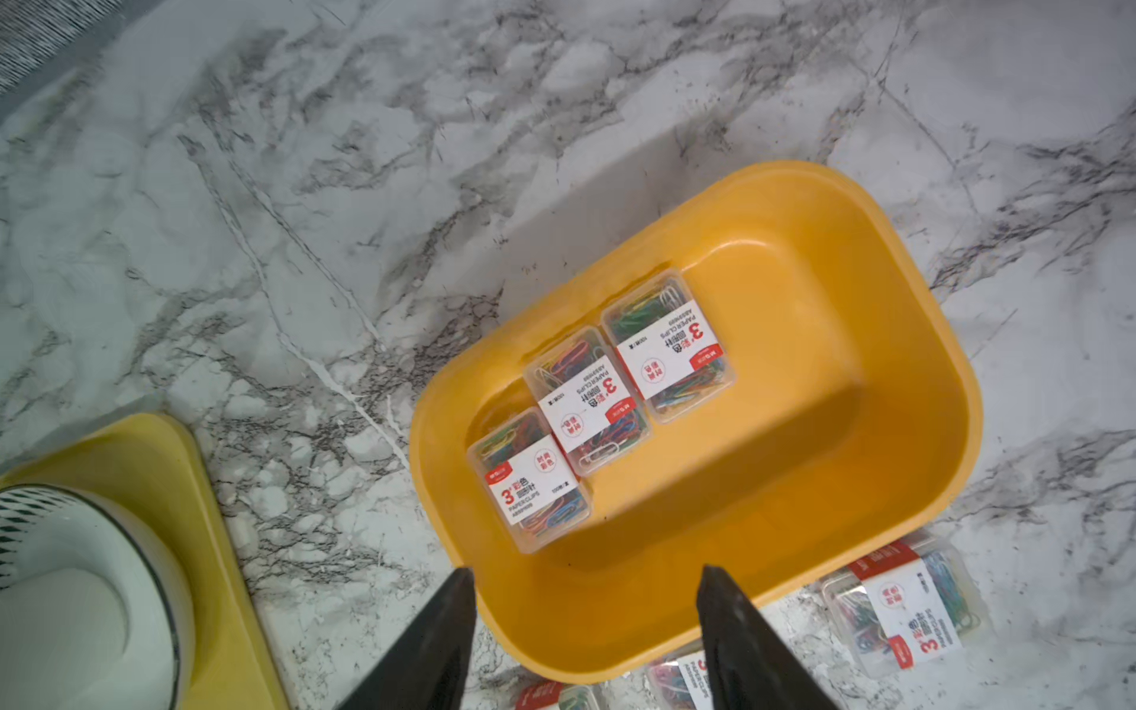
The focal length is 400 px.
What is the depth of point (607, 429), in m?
0.223
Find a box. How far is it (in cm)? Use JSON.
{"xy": [892, 400], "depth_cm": 20.9}
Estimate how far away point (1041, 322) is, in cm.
21.2
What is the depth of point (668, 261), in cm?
22.2
